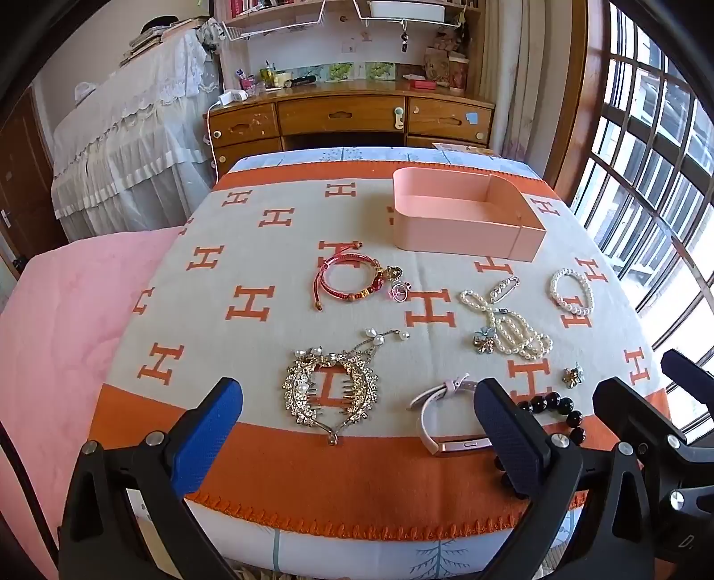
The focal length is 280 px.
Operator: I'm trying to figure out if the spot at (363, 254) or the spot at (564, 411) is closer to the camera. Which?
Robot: the spot at (564, 411)
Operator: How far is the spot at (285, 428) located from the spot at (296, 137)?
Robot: 112.4 centimeters
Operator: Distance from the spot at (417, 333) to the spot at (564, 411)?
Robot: 15.2 centimeters
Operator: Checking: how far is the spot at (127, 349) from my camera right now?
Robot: 23.0 centimeters
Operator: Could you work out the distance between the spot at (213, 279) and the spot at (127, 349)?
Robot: 13.8 centimeters
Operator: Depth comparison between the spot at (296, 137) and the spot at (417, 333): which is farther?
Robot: the spot at (296, 137)
